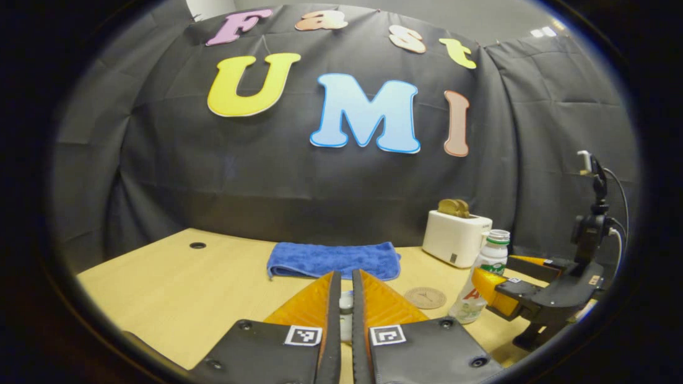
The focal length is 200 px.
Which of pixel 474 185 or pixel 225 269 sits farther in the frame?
pixel 474 185

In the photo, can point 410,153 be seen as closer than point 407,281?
No

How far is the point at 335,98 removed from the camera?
666 mm

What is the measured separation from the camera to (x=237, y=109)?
0.574 metres

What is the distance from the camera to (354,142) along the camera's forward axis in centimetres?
67.5

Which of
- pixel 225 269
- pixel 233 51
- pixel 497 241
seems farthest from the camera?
pixel 233 51

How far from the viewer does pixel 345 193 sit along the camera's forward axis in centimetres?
67.3

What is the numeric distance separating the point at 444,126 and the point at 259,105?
733 millimetres

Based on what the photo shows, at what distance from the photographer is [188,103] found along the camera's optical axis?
511 mm

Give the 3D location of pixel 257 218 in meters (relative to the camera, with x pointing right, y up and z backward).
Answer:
(-0.290, -0.107, -0.649)

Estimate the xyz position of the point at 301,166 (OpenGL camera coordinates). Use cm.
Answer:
(-13.2, 9.4, -65.2)

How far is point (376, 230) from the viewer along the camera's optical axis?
2.292ft

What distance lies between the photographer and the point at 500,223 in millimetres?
727

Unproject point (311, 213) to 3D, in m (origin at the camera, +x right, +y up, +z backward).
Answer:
(-0.100, -0.082, -0.667)

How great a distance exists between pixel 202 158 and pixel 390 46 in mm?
993

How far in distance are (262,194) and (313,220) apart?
0.648 ft

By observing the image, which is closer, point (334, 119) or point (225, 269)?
point (225, 269)

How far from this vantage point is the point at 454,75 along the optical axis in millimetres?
741

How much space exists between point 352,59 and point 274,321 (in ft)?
3.073

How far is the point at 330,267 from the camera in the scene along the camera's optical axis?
48.1 centimetres

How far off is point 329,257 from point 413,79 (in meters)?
0.863

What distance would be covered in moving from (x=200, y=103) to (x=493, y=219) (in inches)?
53.20

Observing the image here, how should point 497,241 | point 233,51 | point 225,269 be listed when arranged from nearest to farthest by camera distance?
point 497,241 < point 225,269 < point 233,51
